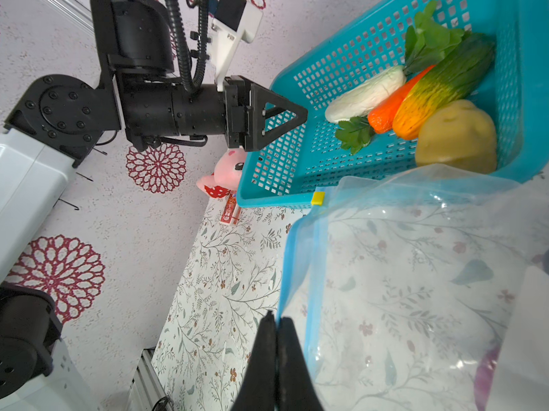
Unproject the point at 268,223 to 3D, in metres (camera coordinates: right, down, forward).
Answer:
(-0.012, 0.034, 0.473)

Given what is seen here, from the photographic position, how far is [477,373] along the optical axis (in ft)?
0.623

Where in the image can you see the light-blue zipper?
(314, 256)

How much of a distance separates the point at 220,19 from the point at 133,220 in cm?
61.0

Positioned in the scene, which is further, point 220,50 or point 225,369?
point 225,369

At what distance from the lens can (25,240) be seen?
22.6 centimetres

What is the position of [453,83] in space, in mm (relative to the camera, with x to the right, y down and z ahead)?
(200, -128, 250)

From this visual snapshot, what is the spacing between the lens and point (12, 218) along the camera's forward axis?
8.37 inches

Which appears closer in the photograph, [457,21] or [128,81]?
[128,81]

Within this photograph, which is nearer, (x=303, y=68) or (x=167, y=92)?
(x=167, y=92)

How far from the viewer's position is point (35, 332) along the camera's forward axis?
256 millimetres

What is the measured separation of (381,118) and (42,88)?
36.8 centimetres

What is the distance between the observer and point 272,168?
427 millimetres

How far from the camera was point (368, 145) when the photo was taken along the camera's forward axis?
352 mm

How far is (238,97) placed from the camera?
25.3cm

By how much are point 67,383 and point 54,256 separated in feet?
1.362

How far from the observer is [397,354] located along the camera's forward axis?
0.237 metres

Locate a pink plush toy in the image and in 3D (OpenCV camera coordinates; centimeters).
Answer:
[228, 170], at (-10.2, -7.4, 51.5)

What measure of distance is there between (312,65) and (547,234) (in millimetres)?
356
